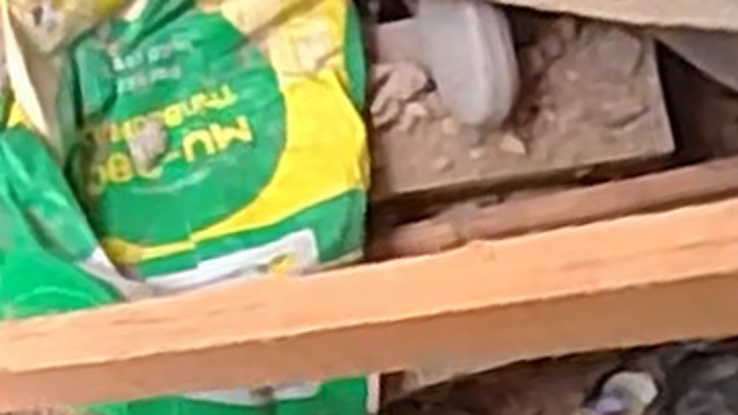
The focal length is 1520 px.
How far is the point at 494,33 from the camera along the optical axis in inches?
46.85

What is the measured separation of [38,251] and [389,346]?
478 mm

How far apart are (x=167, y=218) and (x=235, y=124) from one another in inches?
4.01

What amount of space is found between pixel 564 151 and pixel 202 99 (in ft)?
0.973

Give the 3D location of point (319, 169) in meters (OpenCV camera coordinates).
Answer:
(-0.039, -0.030, 1.199)

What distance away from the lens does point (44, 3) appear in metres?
1.184

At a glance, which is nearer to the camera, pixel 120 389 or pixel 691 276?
pixel 691 276

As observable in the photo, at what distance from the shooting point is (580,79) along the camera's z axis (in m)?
1.260

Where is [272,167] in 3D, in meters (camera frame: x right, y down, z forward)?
(-0.076, -0.032, 1.207)

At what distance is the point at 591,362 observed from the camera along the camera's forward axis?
1412mm

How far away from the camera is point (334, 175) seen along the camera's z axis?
119.2 cm

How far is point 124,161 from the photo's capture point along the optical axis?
1232mm

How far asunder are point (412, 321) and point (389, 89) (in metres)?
0.566

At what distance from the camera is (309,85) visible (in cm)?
123.7

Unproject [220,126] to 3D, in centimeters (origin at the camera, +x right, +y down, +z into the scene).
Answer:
(-12.0, -6.6, 124.0)

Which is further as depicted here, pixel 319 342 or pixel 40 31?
pixel 40 31

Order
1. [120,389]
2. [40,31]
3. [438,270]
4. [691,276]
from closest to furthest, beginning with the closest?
1. [691,276]
2. [438,270]
3. [120,389]
4. [40,31]

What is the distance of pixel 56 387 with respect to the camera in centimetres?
86.0

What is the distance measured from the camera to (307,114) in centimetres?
122.8

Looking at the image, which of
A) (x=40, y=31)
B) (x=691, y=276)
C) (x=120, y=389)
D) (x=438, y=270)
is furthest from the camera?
(x=40, y=31)

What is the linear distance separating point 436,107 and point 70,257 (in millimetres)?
329

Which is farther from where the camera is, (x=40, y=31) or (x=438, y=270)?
(x=40, y=31)

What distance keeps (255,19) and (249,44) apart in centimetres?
2.0
